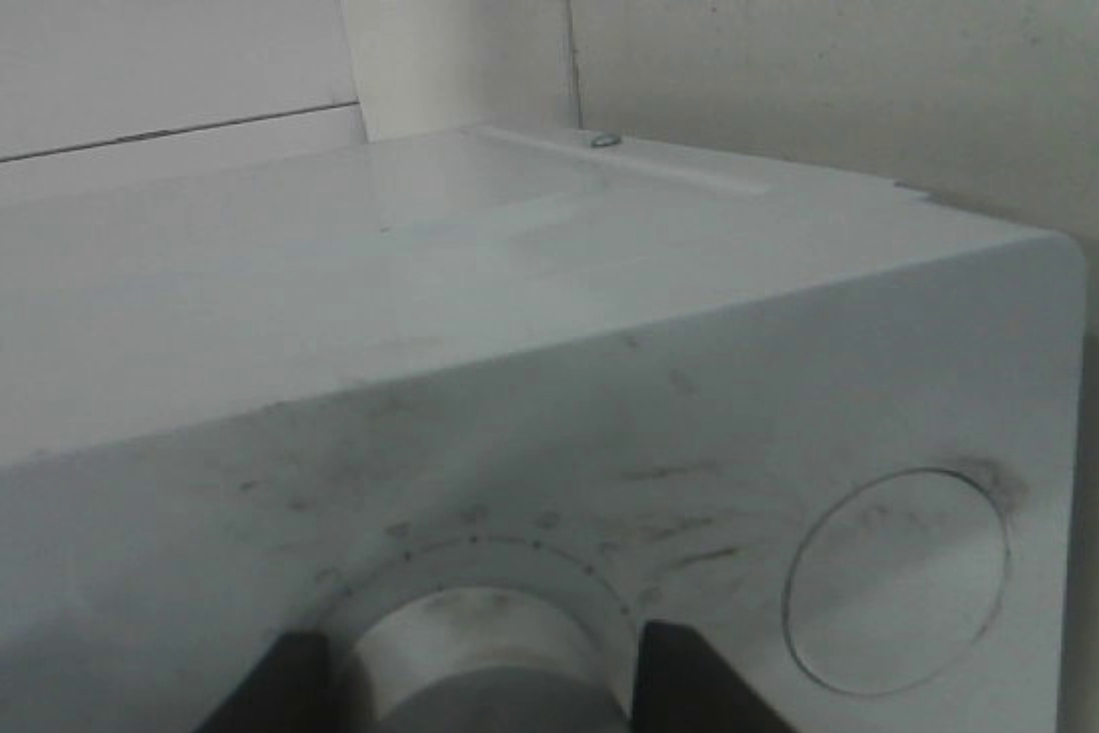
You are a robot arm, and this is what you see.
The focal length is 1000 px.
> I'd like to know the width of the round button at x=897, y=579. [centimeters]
Around 3.5cm, I'd say.
